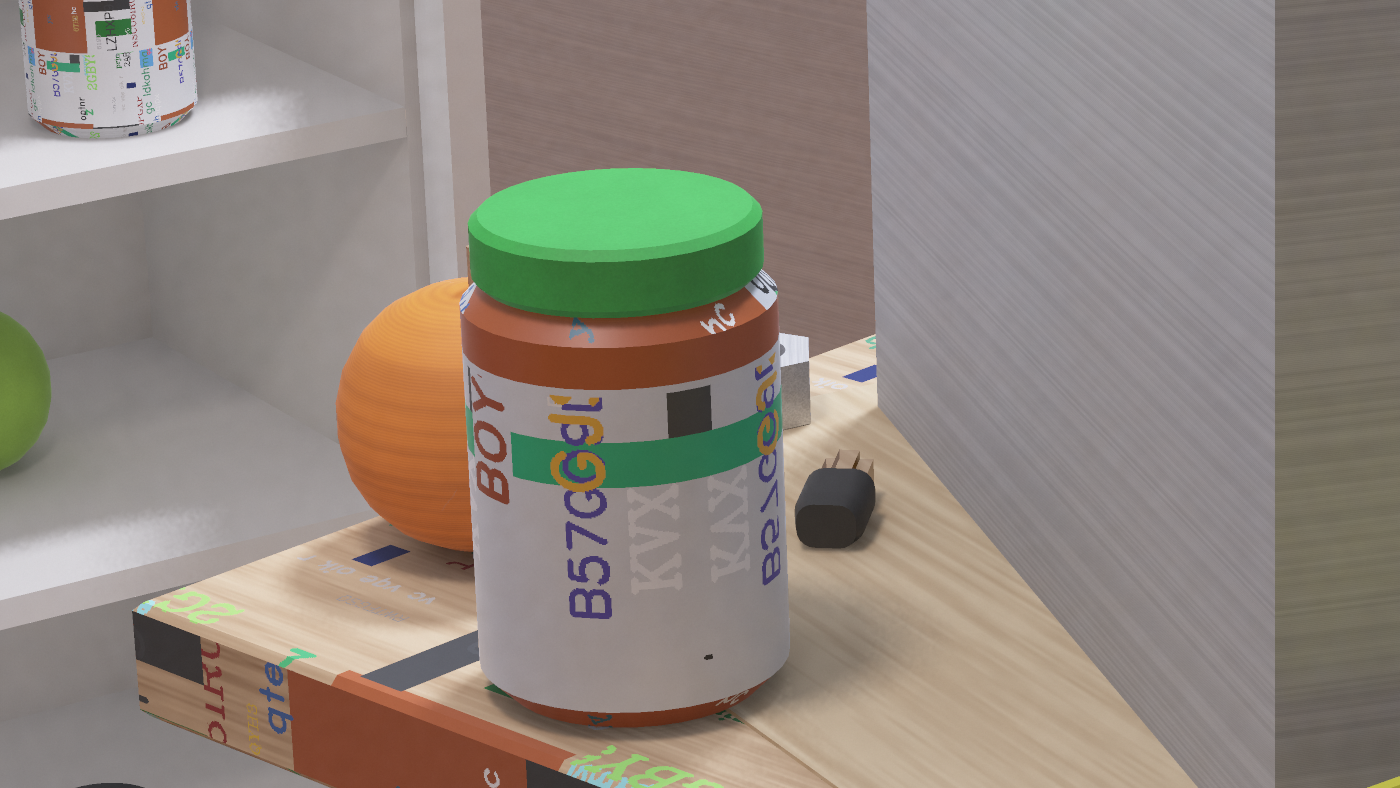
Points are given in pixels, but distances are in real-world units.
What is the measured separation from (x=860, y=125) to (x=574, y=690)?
3.688 m

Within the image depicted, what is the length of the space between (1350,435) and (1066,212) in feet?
0.445

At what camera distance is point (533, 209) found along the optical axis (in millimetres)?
1080

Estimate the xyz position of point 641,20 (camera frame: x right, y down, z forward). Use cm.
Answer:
(-6.0, -38.2, 514.3)

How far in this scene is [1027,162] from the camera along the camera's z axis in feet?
3.673

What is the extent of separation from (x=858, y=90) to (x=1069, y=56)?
3794mm

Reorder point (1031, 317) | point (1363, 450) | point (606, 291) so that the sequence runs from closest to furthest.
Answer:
point (1363, 450), point (606, 291), point (1031, 317)

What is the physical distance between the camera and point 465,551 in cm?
119.5

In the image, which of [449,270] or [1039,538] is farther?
[449,270]

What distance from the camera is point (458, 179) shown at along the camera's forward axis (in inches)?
74.45

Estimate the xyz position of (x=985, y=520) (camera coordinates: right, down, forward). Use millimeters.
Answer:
(68, 30, 1189)

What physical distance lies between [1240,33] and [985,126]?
0.620 ft

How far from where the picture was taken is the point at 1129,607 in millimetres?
1081

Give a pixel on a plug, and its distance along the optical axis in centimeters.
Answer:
[836, 501], 118.0 centimeters

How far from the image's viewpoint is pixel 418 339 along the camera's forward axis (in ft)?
3.820

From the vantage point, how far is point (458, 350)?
116.0cm

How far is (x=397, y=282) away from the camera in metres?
2.227

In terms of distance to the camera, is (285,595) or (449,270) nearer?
(285,595)
